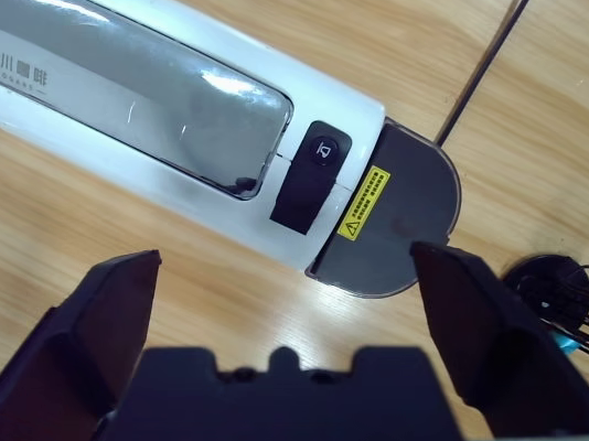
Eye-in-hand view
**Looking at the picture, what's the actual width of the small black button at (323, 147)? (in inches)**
0.5 inches.

